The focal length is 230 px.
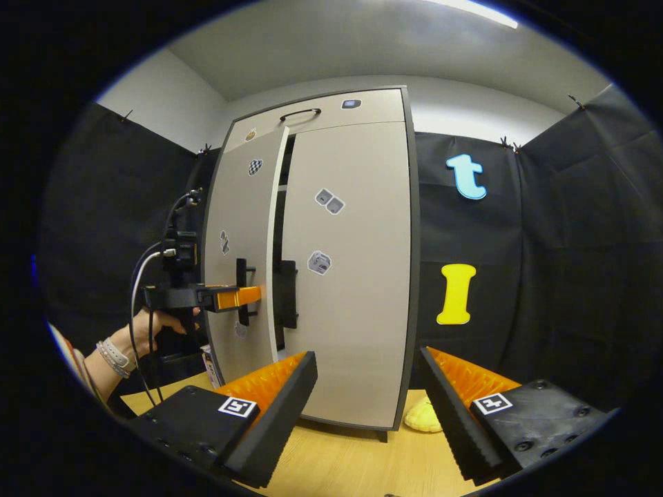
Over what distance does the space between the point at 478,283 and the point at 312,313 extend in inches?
29.58

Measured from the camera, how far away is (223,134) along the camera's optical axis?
54.88 inches

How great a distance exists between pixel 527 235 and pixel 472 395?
1.084 metres

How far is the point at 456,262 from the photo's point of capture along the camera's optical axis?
0.803 meters

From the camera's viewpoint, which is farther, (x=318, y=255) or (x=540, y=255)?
(x=540, y=255)

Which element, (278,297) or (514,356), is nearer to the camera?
(278,297)

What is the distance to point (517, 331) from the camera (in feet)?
2.240

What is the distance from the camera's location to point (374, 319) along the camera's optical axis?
0.372m

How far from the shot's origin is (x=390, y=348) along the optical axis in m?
0.358

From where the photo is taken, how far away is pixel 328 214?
41.5 centimetres

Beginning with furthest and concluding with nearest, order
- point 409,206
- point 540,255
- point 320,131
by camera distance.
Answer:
point 540,255
point 320,131
point 409,206

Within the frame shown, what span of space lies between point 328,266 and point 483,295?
764 mm

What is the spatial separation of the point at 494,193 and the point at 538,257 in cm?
40.2

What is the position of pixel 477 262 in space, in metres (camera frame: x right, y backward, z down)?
(0.611, -0.783, 0.066)

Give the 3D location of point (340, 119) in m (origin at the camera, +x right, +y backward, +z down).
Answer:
(0.008, -0.431, -0.340)

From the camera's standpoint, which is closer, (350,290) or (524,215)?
(350,290)

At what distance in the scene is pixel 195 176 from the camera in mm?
1174

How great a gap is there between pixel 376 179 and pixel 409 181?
0.062 m

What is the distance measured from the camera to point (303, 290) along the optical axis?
421 mm

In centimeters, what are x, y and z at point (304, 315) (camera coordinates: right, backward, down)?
(-5.5, -41.6, 14.8)

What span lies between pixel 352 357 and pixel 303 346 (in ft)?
0.343

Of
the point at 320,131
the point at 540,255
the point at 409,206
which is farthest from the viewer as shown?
the point at 540,255

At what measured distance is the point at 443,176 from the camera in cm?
84.2
